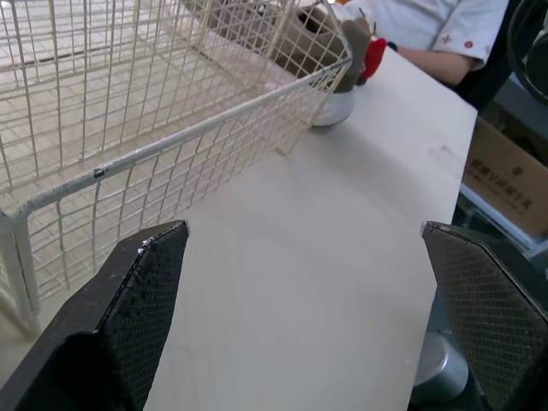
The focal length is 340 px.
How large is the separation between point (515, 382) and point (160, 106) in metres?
0.307

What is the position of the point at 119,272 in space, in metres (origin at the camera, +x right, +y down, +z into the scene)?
(-0.031, 0.013, 0.066)

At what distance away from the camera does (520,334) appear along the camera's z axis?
6.2cm

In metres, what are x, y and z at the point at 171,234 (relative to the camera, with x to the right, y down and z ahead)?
(-0.026, 0.007, 0.085)

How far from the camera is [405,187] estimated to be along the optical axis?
0.393 m

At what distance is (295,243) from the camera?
0.888ft

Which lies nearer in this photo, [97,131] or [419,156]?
[97,131]

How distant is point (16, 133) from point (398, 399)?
0.318 meters

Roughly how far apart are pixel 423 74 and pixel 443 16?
1.298 ft

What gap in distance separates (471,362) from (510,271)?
0.026 metres

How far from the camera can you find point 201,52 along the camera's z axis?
367 millimetres

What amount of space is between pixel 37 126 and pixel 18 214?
0.178 metres

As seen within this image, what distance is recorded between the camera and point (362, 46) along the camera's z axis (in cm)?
34.2

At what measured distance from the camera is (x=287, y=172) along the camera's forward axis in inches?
12.66

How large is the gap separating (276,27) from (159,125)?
5.34 inches

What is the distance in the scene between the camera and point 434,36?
95.7 centimetres

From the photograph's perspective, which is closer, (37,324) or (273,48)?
(37,324)

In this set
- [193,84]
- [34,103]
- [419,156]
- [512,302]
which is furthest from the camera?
[419,156]

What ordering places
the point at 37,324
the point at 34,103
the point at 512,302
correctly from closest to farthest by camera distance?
the point at 512,302 → the point at 37,324 → the point at 34,103

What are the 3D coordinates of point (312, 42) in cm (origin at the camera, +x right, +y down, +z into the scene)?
(3.6, -15.6, 32.2)

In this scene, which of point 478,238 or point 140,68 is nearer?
point 478,238

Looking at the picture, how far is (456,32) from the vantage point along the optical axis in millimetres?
919

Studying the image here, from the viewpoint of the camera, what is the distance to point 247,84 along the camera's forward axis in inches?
14.50
